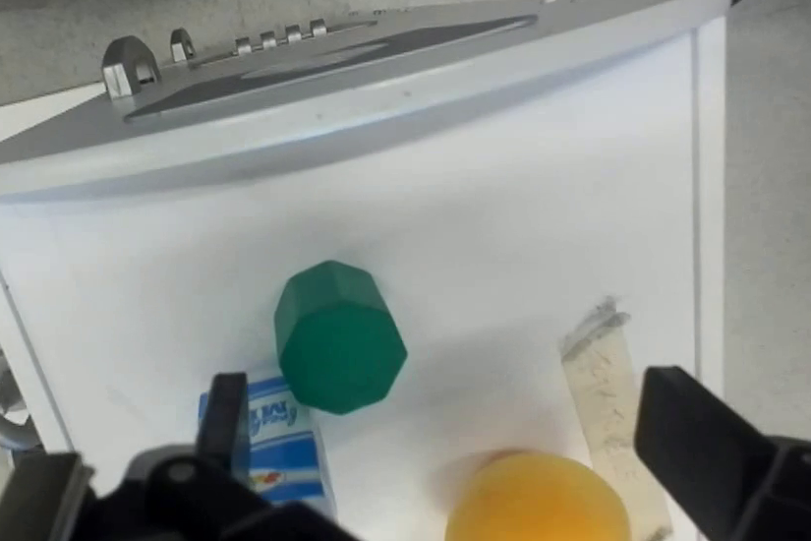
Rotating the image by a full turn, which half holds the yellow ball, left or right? right
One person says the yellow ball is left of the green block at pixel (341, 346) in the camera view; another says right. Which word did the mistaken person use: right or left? left
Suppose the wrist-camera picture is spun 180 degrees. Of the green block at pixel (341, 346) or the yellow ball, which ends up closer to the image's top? the yellow ball
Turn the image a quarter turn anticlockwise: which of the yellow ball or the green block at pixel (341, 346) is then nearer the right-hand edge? the yellow ball
